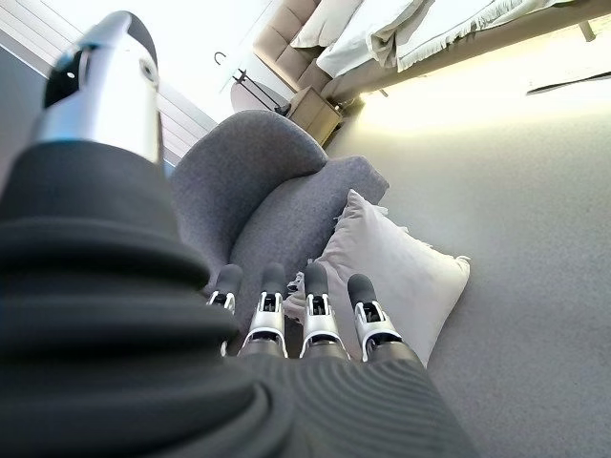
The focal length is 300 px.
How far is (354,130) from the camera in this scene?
6.601 ft

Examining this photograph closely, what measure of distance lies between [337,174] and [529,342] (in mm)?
602

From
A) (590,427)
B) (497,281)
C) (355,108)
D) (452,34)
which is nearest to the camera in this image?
(590,427)

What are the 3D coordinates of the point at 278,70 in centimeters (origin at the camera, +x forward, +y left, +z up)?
(232.3, 2.1, 109.6)

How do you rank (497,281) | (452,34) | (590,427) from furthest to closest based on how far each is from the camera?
(452,34) → (497,281) → (590,427)

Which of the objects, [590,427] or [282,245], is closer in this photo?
[590,427]

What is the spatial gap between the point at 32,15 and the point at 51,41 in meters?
0.15

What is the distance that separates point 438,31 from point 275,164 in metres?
0.84

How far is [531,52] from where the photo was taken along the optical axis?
103.3cm

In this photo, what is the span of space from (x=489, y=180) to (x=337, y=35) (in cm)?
161.6

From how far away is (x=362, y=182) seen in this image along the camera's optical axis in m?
0.90

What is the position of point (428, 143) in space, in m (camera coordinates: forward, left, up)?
(1.316, -0.647, 0.299)

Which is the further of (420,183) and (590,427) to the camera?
(420,183)

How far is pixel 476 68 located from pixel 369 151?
0.60 metres

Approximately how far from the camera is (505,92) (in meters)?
1.14

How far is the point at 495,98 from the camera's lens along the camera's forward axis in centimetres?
115.5

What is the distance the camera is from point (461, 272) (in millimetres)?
794

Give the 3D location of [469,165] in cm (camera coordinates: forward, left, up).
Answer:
(106.4, -66.7, 16.3)

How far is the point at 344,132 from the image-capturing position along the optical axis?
2.14 metres

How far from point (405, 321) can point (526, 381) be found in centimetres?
24.1

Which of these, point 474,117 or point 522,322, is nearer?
point 522,322

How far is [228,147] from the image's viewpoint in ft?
4.23

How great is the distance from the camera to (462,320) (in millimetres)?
771
